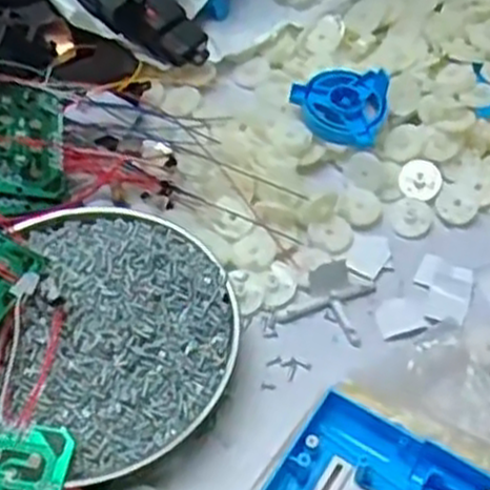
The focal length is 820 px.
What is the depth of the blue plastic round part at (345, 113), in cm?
46.8
